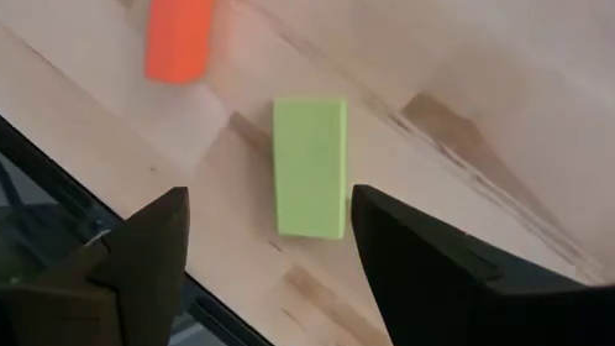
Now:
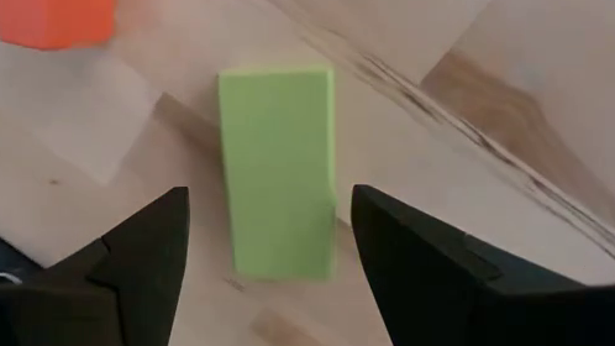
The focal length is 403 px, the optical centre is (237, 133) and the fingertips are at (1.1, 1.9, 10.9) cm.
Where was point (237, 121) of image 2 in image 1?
[283, 132]
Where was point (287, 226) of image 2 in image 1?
[313, 202]
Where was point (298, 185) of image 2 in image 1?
[321, 175]
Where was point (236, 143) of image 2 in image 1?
[282, 146]
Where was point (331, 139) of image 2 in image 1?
[342, 144]
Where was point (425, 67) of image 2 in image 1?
[403, 100]
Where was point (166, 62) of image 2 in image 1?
[238, 92]
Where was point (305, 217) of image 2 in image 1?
[325, 197]
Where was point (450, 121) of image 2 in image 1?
[420, 135]
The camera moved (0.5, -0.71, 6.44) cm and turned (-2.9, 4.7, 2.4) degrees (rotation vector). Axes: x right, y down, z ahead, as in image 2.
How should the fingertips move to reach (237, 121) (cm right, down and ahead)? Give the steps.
Same point in image 1: (283, 132)
Lens distortion: small
Without the rotation = (283, 132) rotated by (2.9, -4.7, -2.4) degrees = (249, 110)
Parallax in x = 249 - 237 = 12 px
Pixels from centre = 249 - 237 = 12 px
Depth = (focal length · move right - pixels from centre · move ahead) / parallax = (403 · 0.5 - 12 · 6.44) / 12 = (201.5 - 77.28) / 12 = 124.22 / 12 = 10.4 cm
Right of the camera = (x - centre x) · depth / focal length = (237 - 237) · 10.4 / 403 = 0.0 cm
Down from the camera = (y - centre y) · depth / focal length = (121 - 133) · 10.4 / 403 = -0.3 cm
Offset = (right, down, depth) - fingertips = (0.0, -0.3, 10.4) - (1.1, 1.9, 10.9) = (-1.1, -2.2, -0.5) cm
If I closed now, would that point be between the fingertips? no
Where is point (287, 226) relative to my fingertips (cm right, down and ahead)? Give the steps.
Same point in image 1: (313, 202)
Lens distortion: small
Without the rotation = (313, 202) rotated by (2.9, -4.7, -2.4) degrees = (281, 178)
Parallax in y = 178 - 226 = -48 px
Pixels from centre = 178 - 133 = 45 px
Depth = (focal length · move down - pixels from centre · move ahead) / parallax = (403 · (-0.71) - 45 · 6.44) / (-48) = (-286.13 - 289.8) / (-48) = -575.93 / (-48) = 12.0 cm
Right of the camera = (x - centre x) · depth / focal length = (287 - 237) · 12.0 / 403 = 1.5 cm
Down from the camera = (y - centre y) · depth / focal length = (226 - 133) · 12.0 / 403 = 2.8 cm
Offset = (right, down, depth) - fingertips = (1.5, 2.8, 12.0) - (1.1, 1.9, 10.9) = (0.4, 0.9, 1.1) cm
If I closed now, would that point be between the fingertips? maybe
